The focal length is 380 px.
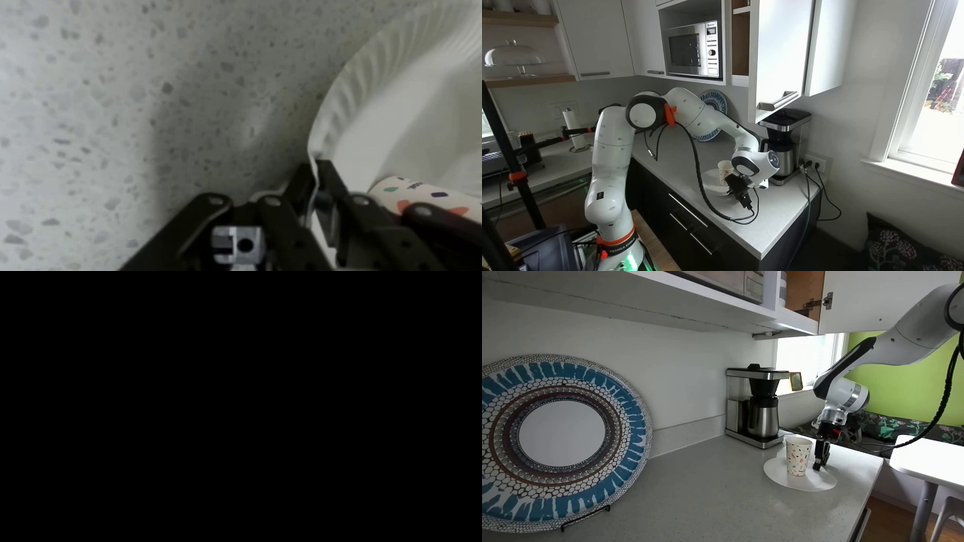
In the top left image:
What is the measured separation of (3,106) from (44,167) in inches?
0.71

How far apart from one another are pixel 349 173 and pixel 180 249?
0.399 ft

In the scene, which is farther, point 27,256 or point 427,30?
point 427,30

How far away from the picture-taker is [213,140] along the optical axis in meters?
0.130

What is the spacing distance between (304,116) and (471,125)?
16.1 cm

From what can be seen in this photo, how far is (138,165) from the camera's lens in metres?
0.113

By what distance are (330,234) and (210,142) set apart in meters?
0.055

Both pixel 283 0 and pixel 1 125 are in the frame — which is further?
pixel 283 0

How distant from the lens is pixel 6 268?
9.5 cm

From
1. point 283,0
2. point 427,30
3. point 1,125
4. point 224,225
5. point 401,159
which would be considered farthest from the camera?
point 401,159

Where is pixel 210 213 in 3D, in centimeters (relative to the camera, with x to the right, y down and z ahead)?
(-0.9, 2.4, 11.3)

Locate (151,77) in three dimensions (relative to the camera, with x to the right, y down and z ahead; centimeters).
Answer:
(-2.6, -1.7, 10.9)

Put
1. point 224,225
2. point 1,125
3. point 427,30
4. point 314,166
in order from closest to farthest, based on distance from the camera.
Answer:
1. point 1,125
2. point 224,225
3. point 314,166
4. point 427,30

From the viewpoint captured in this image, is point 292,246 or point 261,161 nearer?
point 292,246

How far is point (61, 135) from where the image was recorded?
9.6 centimetres

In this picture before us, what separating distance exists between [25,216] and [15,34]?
4.5 cm

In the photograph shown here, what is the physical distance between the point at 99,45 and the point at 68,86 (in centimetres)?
1.3

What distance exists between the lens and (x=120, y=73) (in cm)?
10.3

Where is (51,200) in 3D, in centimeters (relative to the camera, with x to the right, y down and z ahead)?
(-5.0, 1.7, 9.8)

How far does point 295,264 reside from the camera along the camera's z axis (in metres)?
0.085

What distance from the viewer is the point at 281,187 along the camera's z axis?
161mm

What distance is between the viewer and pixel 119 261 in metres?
0.116

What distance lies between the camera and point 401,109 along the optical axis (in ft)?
0.690
